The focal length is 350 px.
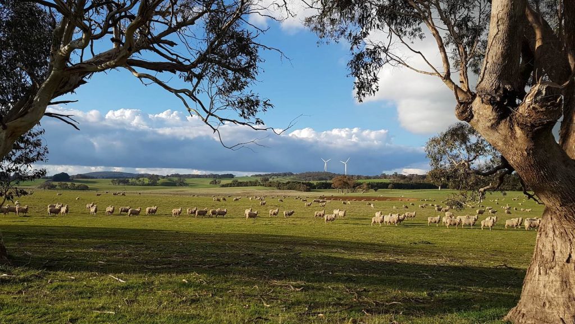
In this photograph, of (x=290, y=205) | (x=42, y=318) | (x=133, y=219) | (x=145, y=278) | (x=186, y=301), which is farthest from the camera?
(x=290, y=205)

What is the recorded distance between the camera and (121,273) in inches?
374

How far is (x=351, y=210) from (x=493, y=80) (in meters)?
48.6

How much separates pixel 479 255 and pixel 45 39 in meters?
21.7

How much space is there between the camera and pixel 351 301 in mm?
7770

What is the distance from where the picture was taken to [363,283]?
971 cm

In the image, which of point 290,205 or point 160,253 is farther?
point 290,205

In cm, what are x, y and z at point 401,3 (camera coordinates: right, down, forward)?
(385, -537, 1191)

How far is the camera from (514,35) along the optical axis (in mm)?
6363

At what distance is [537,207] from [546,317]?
64960mm

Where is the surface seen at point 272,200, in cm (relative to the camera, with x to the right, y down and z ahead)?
(-324, 808, 7394)

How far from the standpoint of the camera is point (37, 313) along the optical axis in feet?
20.8

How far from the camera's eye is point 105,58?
1188cm

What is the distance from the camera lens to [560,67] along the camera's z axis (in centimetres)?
720

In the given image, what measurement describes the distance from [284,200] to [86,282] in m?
68.5

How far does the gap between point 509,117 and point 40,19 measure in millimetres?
16174

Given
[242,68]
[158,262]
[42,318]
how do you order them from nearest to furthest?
[42,318]
[158,262]
[242,68]

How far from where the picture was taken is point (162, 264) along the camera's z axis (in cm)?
1123

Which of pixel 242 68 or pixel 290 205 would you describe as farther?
pixel 290 205

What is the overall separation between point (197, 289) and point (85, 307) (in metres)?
2.33

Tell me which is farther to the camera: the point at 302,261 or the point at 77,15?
the point at 302,261

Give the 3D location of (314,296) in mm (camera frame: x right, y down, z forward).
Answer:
(603, 3041, 7961)

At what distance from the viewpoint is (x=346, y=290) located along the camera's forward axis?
8.73m
